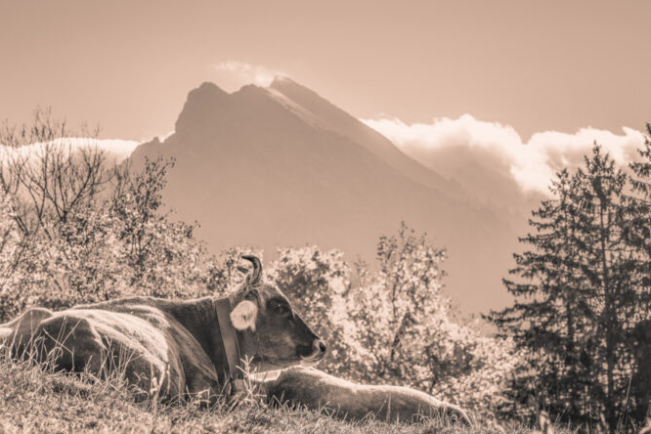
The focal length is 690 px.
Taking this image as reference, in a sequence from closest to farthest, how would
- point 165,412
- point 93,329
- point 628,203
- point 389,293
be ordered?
point 165,412
point 93,329
point 628,203
point 389,293

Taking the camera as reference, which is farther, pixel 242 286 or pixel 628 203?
pixel 628 203

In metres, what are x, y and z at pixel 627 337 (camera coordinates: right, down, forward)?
(14.97, 6.01, 34.33)

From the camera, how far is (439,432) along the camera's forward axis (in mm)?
7508

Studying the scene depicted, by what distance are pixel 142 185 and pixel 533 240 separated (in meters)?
24.1

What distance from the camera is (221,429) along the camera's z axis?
4.97 metres

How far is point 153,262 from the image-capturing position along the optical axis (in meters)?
31.5

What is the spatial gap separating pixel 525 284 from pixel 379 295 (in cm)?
980

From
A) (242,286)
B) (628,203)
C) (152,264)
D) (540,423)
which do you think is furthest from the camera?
(628,203)

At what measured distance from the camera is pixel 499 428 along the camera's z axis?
362 inches

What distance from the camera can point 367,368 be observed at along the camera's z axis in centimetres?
4265

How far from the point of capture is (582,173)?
1727 inches

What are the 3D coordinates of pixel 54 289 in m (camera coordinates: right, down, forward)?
(-11.38, 3.06, 28.36)

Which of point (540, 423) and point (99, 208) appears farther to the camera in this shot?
point (99, 208)

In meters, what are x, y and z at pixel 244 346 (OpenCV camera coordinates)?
(-1.30, 2.09, 10.96)

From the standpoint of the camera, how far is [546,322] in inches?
1526

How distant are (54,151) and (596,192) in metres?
36.2

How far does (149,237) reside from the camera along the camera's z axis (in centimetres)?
3353

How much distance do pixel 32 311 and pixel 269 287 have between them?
3802 mm

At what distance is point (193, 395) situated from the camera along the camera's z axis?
8.54 metres

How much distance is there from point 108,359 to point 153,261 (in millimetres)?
25070

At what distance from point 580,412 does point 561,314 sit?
6608 mm
